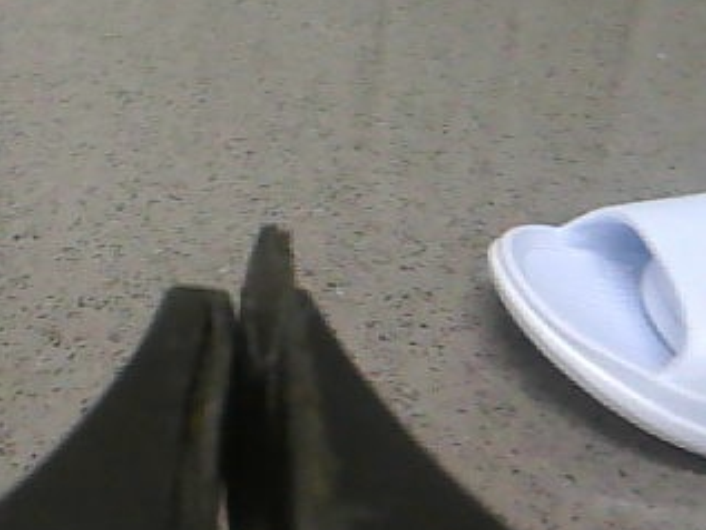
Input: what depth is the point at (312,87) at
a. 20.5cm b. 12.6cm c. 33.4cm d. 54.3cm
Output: d. 54.3cm
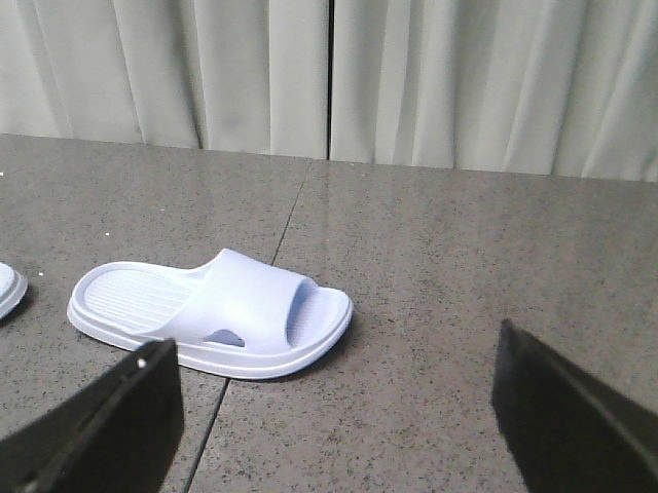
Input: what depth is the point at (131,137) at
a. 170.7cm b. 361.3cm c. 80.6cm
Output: c. 80.6cm
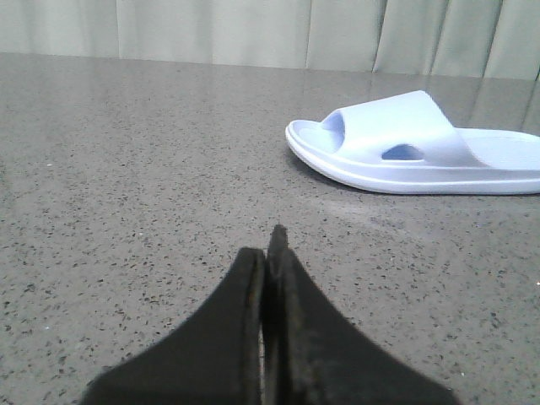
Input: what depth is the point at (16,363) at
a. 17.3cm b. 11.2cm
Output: a. 17.3cm
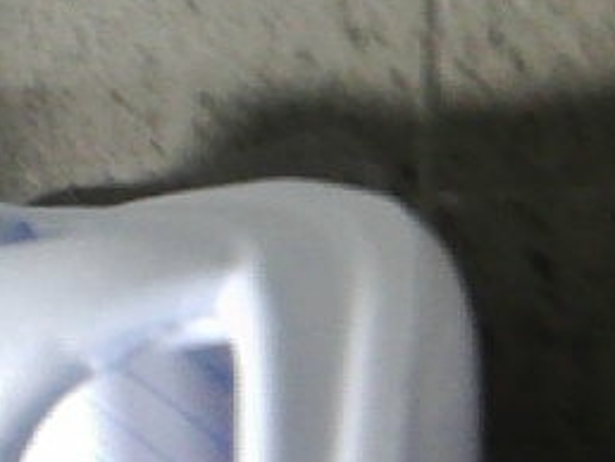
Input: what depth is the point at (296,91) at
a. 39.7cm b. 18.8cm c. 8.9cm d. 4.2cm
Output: b. 18.8cm
